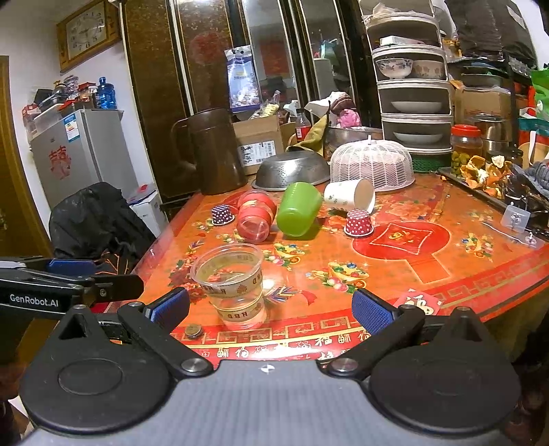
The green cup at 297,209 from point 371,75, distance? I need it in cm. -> 125.7 centimetres
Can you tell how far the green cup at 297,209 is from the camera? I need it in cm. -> 40.6 centimetres
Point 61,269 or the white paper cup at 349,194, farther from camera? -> the white paper cup at 349,194
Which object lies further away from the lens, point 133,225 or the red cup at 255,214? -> point 133,225
